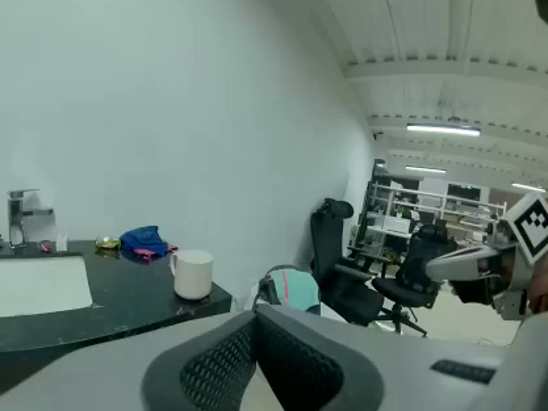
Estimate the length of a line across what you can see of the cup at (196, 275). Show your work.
Real span ~ 7.9 cm
Endpoints: (174, 275), (212, 275)
Apparent span = 212 - 174 = 38 px
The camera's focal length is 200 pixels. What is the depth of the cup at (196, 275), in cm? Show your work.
Distance from the camera = focal length * real span / apparent span = 200 * 7.9 / 38 = 41.6 cm
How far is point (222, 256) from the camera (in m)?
1.08
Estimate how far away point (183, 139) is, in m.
0.78
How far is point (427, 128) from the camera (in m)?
2.28
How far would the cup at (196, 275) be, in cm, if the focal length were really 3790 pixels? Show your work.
Distance from the camera = focal length * real span / apparent span = 3790 * 7.9 / 38 = 787.9 cm
